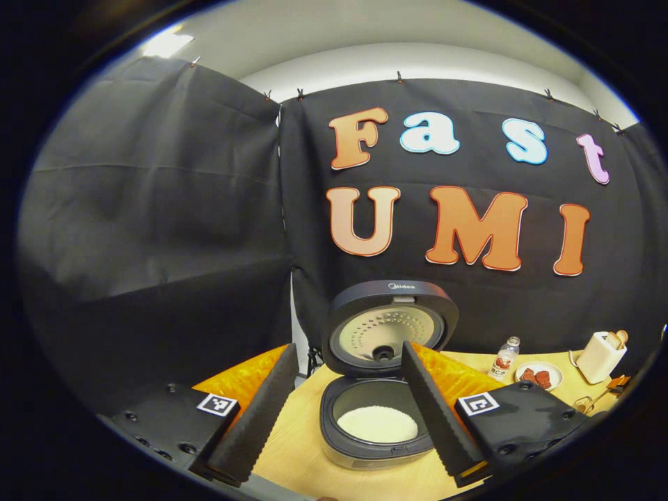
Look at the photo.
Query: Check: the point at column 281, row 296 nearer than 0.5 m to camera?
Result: No
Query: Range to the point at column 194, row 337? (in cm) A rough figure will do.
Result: 59 cm
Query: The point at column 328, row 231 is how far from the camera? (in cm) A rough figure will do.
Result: 103 cm
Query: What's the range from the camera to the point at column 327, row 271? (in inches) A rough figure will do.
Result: 42 in
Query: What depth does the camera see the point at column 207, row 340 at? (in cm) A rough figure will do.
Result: 64 cm
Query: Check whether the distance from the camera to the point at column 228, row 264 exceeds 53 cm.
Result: Yes
